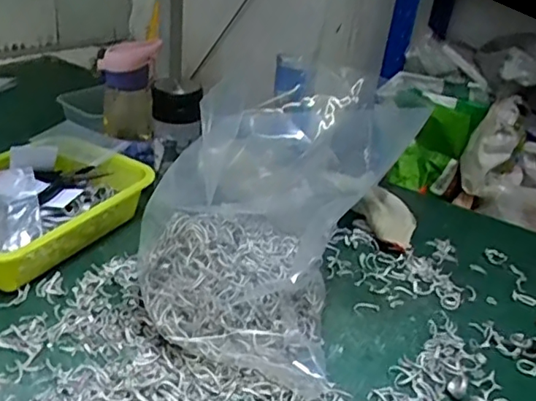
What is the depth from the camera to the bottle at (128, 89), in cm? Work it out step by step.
Edge pixels: (130, 41), (120, 138)
Real size across the line of sight ~ 16.2 cm
Size in the image = sqrt((130 - 120)**2 + (138 - 41)**2) = 98 px
Focal length ~ 570 px
Depth = focal length * real size / size in the image = 570 * 16.2 / 98 = 94.2 cm
